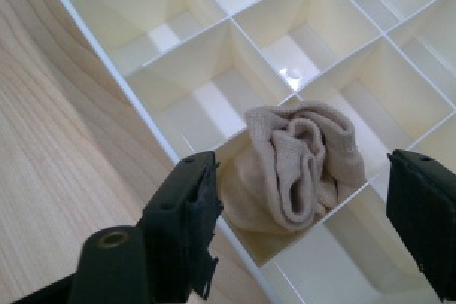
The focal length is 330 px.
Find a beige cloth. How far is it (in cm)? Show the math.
Position in the image: (294, 175)
Endpoints: (283, 106), (298, 230)
Span in pixels = √((298 − 283)² + (230 − 106)²) = 125 px
Actual span ≈ 5.4 cm
Depth = focal length × actual span / span in pixels = 330 × 5.4 / 125 = 14.3 cm
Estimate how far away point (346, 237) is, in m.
0.190
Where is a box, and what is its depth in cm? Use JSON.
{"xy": [446, 55], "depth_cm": 22.3}
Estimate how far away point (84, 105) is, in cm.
20.7
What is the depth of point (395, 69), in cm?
18.8
